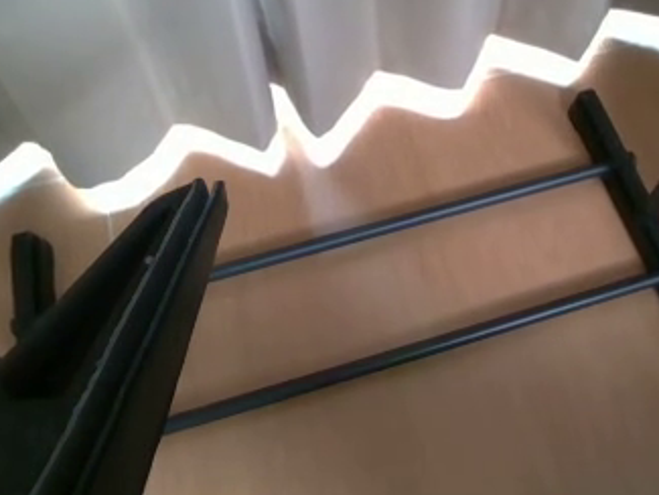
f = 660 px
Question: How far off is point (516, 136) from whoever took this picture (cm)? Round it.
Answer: 90 cm

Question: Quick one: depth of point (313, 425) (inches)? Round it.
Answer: 30 in

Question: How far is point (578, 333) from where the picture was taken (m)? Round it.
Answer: 0.77 m

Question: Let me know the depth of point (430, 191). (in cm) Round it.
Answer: 88 cm

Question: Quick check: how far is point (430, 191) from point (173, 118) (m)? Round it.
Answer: 0.35 m

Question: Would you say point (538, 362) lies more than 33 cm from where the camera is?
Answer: yes

